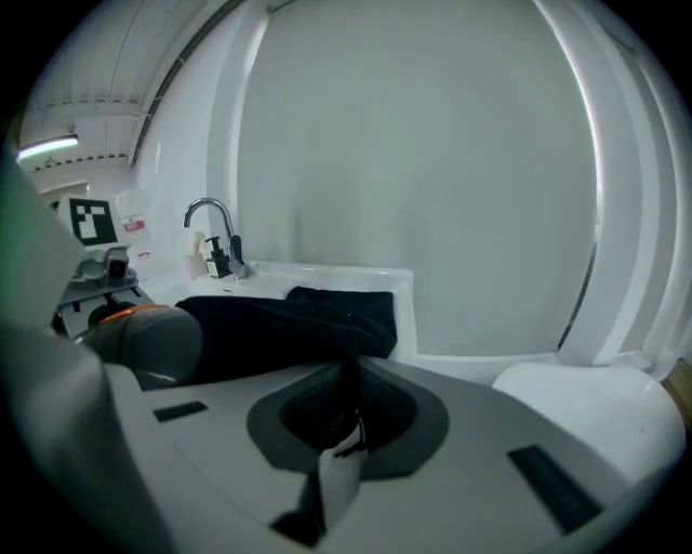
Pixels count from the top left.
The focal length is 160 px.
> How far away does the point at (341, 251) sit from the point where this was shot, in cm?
55.5 centimeters.
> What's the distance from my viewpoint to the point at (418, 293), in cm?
It's about 51.5 centimeters away.
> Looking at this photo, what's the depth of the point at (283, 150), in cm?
Roughly 49.9 centimeters.
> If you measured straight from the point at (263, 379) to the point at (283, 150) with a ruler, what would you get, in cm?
I'd say 70.4 centimeters.
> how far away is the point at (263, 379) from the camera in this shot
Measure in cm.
6.6 centimeters from the camera.
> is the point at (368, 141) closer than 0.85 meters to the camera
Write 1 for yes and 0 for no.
1
